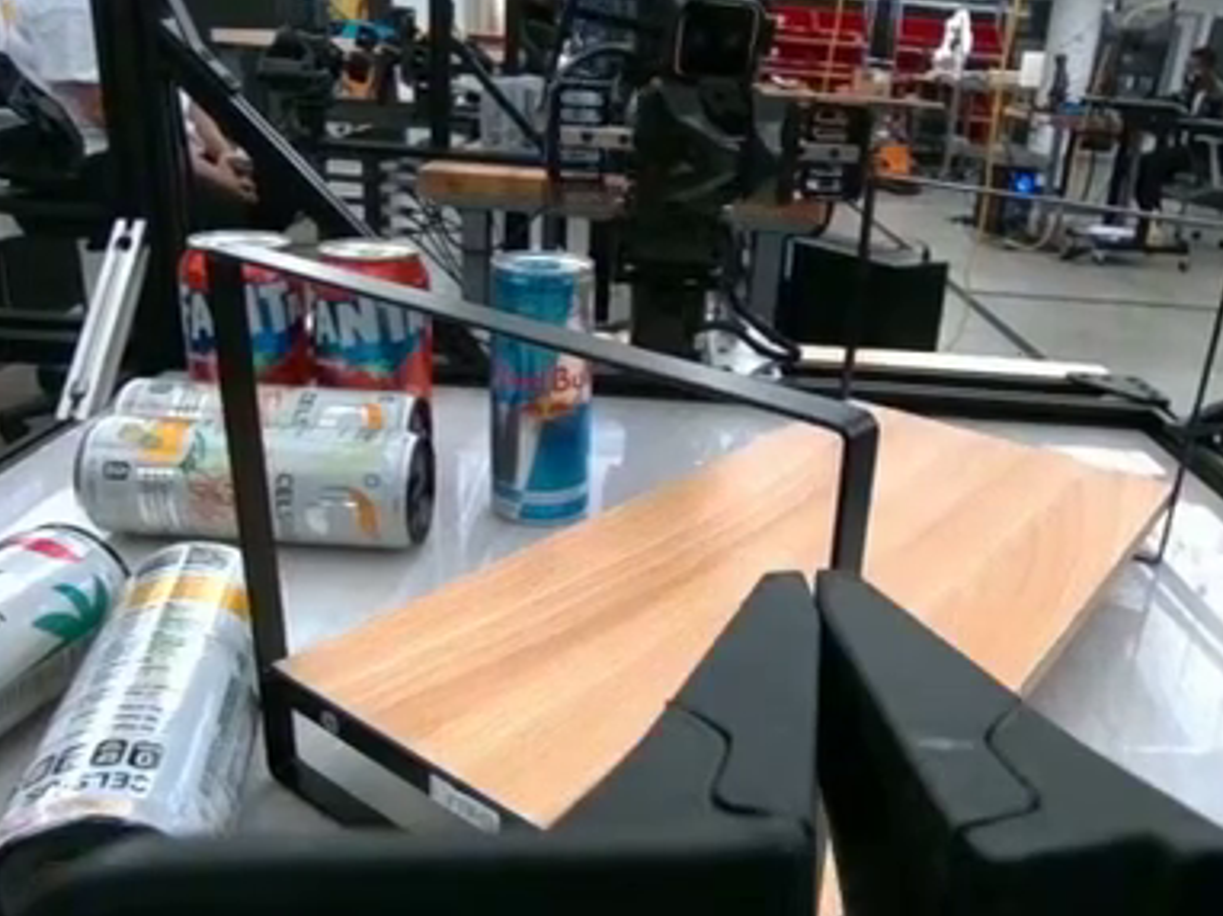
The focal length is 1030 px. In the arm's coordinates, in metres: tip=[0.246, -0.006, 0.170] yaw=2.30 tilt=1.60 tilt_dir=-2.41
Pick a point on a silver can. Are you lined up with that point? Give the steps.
Silver can: at (142, 760)
Where the gripper would land, going straight down: below the image
Offset right in the image ≈ -0.151 m
Offset up in the image ≈ 0.137 m
Image right, in the arm's axes = (cos(yaw), sin(yaw)) = (cos(2.30), sin(2.30)) = (-0.666, 0.746)
Image up, in the arm's axes = (-sin(yaw), cos(yaw)) = (-0.746, -0.666)
Move = offset right × image right + offset up × image up = -0.151 × (-0.666, 0.746) + 0.137 × (-0.746, -0.666) = (-0.002, -0.204) m
Target = tip + move = (0.246, -0.006) + (-0.002, -0.204) = (0.244, -0.210) m
Length of the move = √((-0.002)² + (-0.204)²) = 0.204 m
Lined up (within 0.02 m)? 0.204 ≥ 0.02, so no
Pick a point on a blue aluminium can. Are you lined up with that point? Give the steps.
Blue aluminium can: at (539, 277)
Where the gripper would land, going straight down: below the image
Offset right in the image ≈ -0.090 m
Offset up in the image ≈ 0.420 m
Image right, in the arm's axes = (cos(yaw), sin(yaw)) = (cos(2.30), sin(2.30)) = (-0.666, 0.746)
Image up, in the arm's axes = (-sin(yaw), cos(yaw)) = (-0.746, -0.666)
Move = offset right × image right + offset up × image up = -0.090 × (-0.666, 0.746) + 0.420 × (-0.746, -0.666) = (-0.253, -0.347) m
Target = tip + move = (0.246, -0.006) + (-0.253, -0.347) = (-0.007, -0.353) m
Length of the move = √((-0.253)² + (-0.347)²) = 0.429 m
Lined up (within 0.02 m)? 0.429 ≥ 0.02, so no
